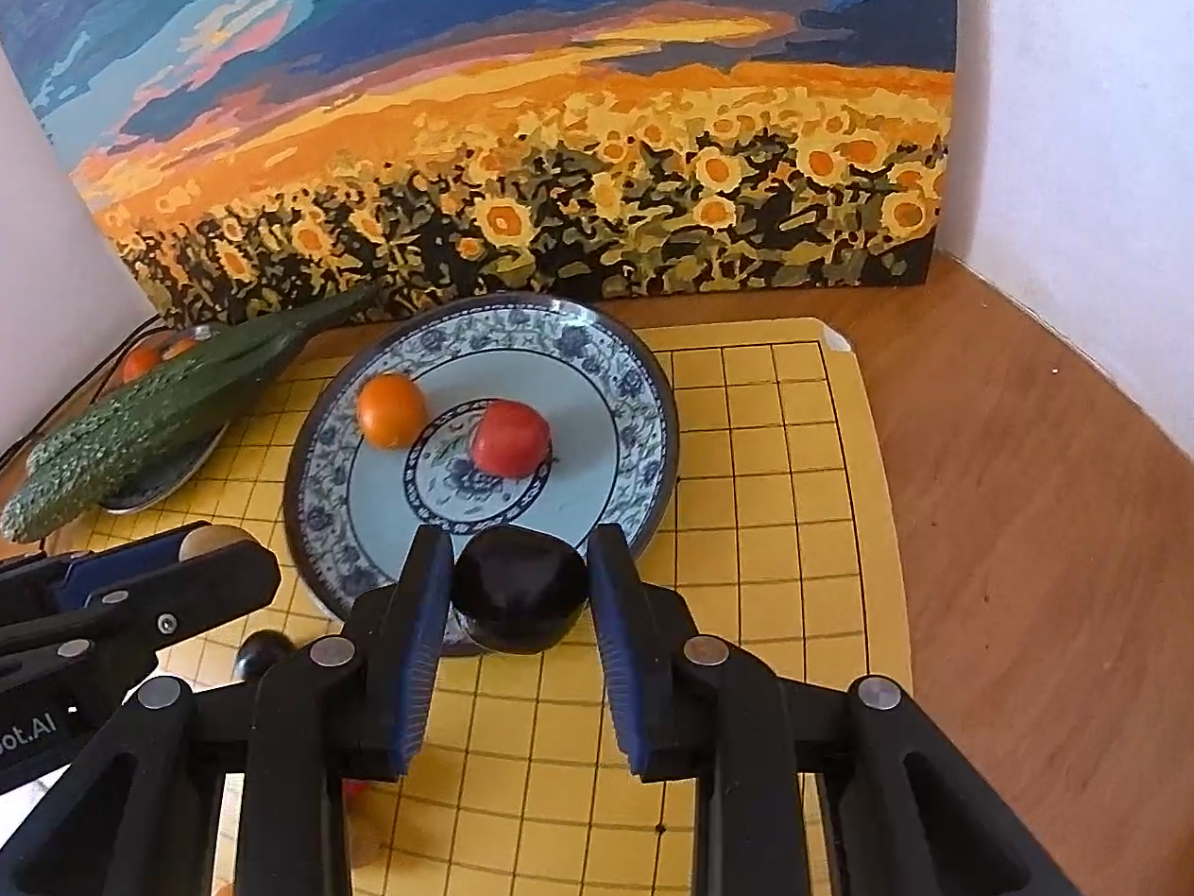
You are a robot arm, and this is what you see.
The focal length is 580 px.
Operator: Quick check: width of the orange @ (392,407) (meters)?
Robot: 0.031 meters
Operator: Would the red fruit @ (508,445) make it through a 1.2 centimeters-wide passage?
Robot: no
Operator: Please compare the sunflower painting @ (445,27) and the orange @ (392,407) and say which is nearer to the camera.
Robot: the sunflower painting
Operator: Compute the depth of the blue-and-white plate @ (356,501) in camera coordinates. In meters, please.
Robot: 0.253 meters
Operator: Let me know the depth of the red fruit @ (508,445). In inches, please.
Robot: 8.8 inches
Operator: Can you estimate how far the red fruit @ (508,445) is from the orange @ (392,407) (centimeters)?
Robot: 5.9 centimeters
